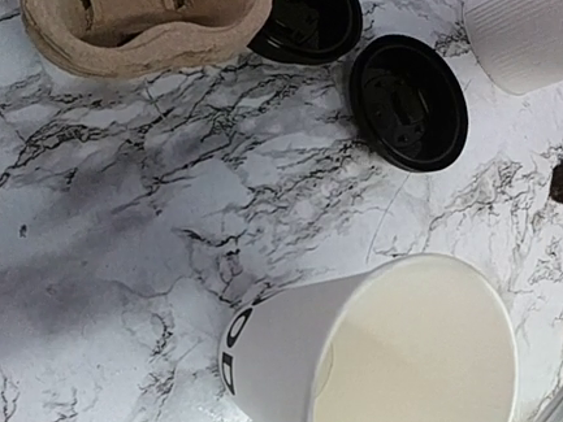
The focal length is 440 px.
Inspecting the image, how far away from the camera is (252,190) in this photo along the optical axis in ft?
0.726

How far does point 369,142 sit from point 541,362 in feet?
0.826

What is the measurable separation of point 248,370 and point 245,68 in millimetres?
158

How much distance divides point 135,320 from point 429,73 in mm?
232

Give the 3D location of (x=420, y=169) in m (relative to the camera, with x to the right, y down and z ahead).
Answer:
(0.082, -0.025, 0.250)

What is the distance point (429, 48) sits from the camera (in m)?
0.268

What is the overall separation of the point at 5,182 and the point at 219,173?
0.335 ft

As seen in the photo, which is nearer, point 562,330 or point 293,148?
point 293,148

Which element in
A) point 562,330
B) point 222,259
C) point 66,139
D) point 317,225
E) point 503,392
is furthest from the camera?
point 562,330

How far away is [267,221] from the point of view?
222mm

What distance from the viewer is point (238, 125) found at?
22.3cm

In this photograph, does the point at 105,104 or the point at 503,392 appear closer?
the point at 503,392

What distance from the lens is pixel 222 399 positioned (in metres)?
0.197

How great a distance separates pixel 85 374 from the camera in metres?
0.171

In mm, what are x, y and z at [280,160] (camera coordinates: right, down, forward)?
(-1, -27, 231)

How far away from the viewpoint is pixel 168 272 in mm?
196

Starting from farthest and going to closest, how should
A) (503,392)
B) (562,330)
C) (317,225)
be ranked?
(562,330)
(317,225)
(503,392)

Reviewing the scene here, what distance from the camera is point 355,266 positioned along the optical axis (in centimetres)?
24.2

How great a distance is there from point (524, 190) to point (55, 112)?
13.58 inches

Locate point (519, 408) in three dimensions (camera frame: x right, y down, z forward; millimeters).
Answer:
(191, 160, 295)

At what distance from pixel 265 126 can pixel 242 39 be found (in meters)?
0.065

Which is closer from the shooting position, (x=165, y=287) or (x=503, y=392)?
(x=503, y=392)

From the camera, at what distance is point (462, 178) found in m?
0.295
